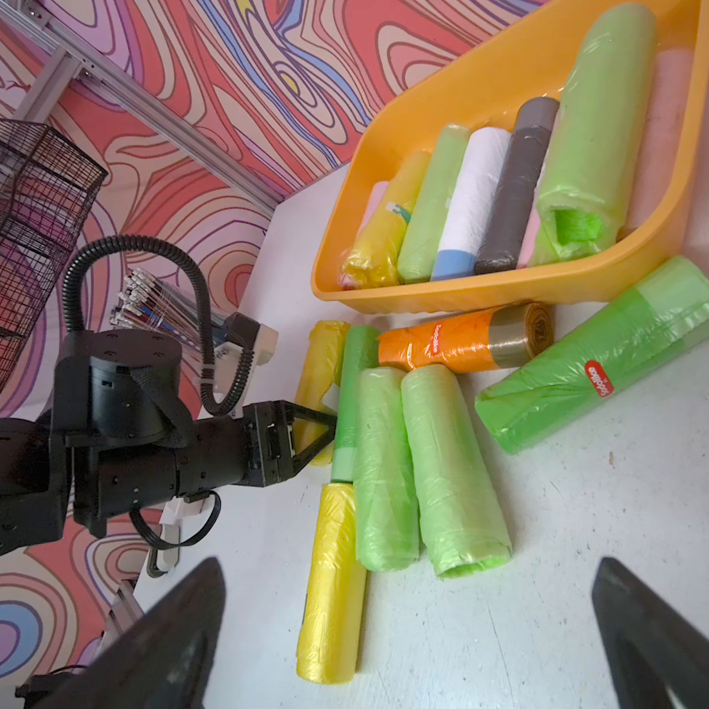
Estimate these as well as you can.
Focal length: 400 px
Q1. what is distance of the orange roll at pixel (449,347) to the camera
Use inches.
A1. 12.5 inches

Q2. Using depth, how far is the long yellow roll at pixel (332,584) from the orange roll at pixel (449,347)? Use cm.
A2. 19.7 centimetres

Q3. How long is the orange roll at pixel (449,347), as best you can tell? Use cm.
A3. 15.4 centimetres

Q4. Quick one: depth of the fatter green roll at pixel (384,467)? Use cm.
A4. 30.7 centimetres

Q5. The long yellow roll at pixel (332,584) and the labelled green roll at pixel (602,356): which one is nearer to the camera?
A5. the labelled green roll

